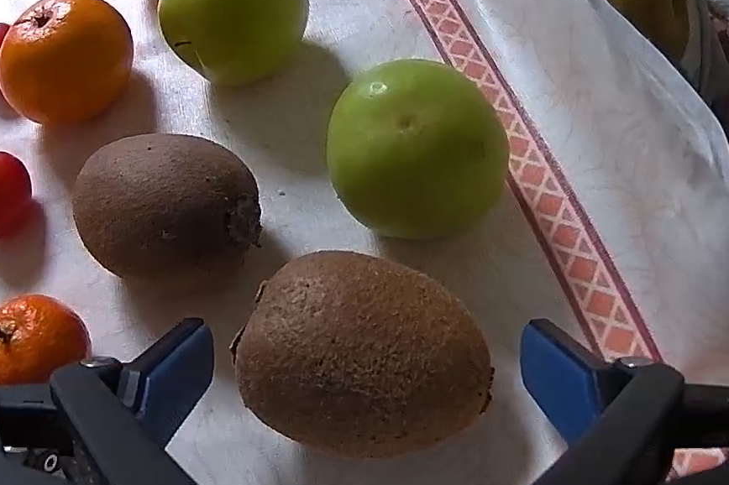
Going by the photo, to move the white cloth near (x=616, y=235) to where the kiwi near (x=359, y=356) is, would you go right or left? left
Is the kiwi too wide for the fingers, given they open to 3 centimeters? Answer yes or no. Yes.
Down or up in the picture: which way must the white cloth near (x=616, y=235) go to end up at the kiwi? down
